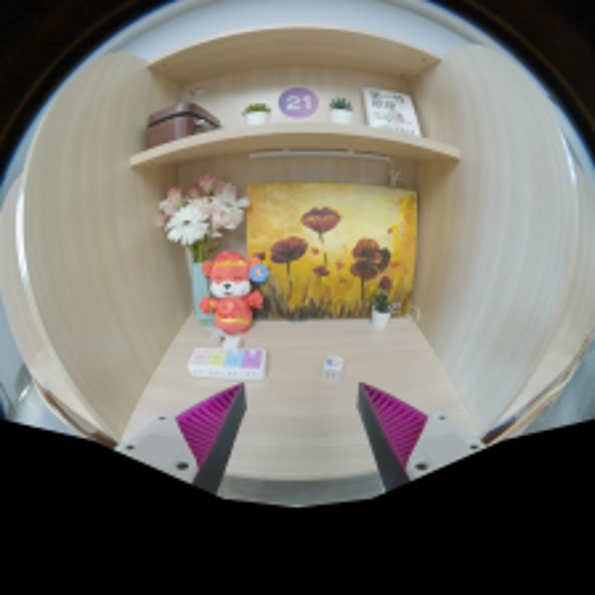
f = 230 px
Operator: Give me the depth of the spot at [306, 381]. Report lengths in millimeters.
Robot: 493 millimetres.
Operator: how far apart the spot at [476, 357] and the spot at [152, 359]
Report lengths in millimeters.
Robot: 768 millimetres.
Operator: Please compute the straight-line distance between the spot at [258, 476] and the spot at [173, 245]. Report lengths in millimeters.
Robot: 649 millimetres.
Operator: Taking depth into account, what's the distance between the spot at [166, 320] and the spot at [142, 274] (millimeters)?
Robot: 165 millimetres.
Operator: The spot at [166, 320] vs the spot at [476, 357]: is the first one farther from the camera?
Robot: Yes.
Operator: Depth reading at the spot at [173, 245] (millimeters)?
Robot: 631 millimetres.
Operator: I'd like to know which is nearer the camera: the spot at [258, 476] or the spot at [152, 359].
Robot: The spot at [258, 476].
